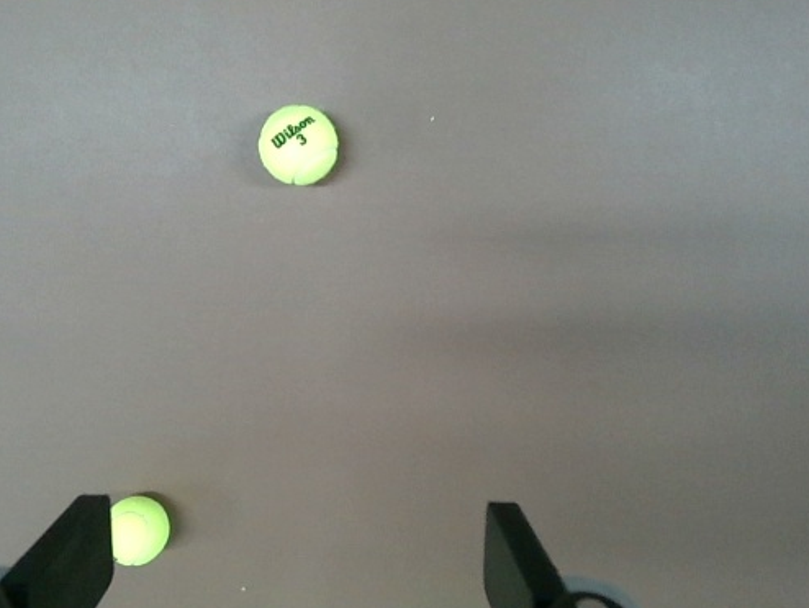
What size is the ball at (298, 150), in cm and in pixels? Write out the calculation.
True span ~ 6.6 cm
Edges: (298, 105), (298, 184)
Apparent span = 184 - 105 = 79 px
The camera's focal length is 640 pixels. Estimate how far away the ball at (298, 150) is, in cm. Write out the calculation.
Depth = focal length * true span / apparent span = 640 * 6.6 / 79 = 53.5 cm
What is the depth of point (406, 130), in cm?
58.3
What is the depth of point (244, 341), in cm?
63.2
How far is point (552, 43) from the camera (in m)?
0.562
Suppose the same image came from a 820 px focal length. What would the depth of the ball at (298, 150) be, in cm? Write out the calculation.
Depth = focal length * true span / apparent span = 820 * 6.6 / 79 = 68.5 cm
